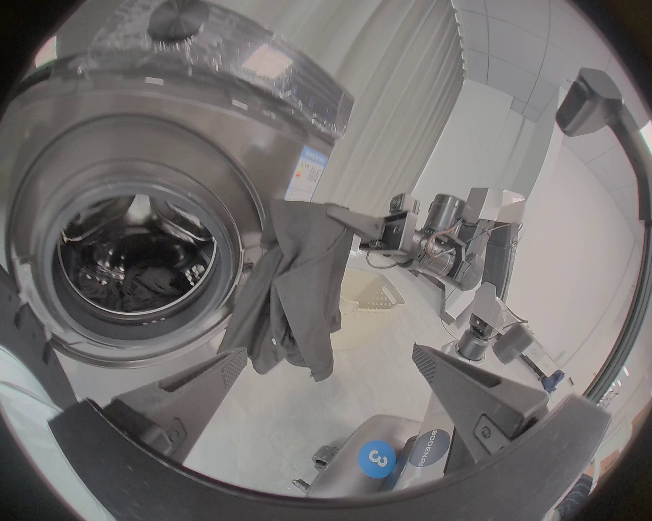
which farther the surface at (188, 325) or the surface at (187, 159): the surface at (188, 325)
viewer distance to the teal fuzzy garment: no teal fuzzy garment visible
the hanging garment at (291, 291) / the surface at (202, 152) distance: 19.7 cm
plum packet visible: no
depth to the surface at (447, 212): 22.6 cm
